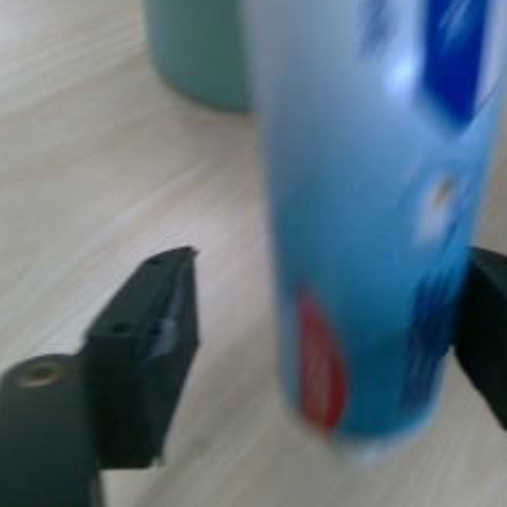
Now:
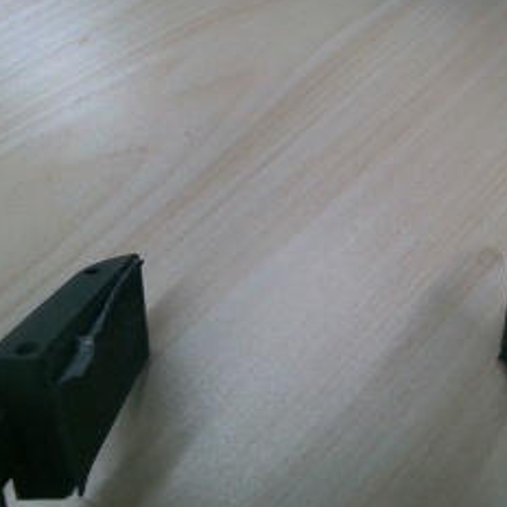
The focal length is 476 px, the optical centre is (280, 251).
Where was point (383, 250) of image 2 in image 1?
hidden
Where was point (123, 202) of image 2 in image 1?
out of view
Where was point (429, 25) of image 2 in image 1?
[208, 211]
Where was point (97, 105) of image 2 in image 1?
out of view
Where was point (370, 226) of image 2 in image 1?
hidden
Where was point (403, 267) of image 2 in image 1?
hidden
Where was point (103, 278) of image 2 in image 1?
on the gripper
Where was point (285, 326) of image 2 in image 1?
out of view
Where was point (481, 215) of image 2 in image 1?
[202, 408]
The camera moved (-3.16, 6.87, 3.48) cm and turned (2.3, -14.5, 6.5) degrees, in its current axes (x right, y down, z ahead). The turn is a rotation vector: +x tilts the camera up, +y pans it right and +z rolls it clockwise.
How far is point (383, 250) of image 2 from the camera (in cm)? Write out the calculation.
Match in image 1: hidden, so can't triangulate
Estimated depth ≈ 11.8 cm
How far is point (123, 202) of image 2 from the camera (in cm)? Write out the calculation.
Match in image 1: out of view, so can't triangulate
Estimated depth ≈ 12.4 cm
